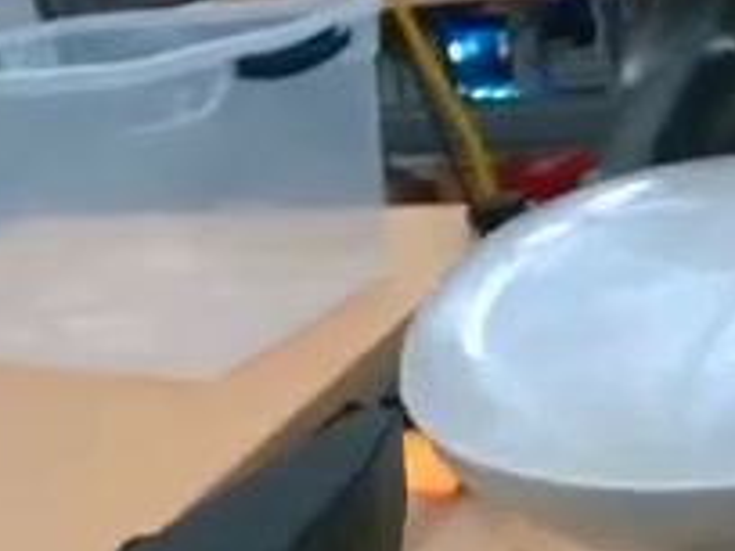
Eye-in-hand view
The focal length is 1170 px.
nearer of the point at (x=344, y=253) and the point at (x=661, y=199): the point at (x=661, y=199)
the point at (x=88, y=333) z distance from camera: 1088 millimetres
the point at (x=297, y=189) depth (from camera): 1053 millimetres
dist the point at (x=344, y=253) to the point at (x=88, y=333): 237 millimetres
the point at (x=563, y=138) z distance from camera: 2849 millimetres
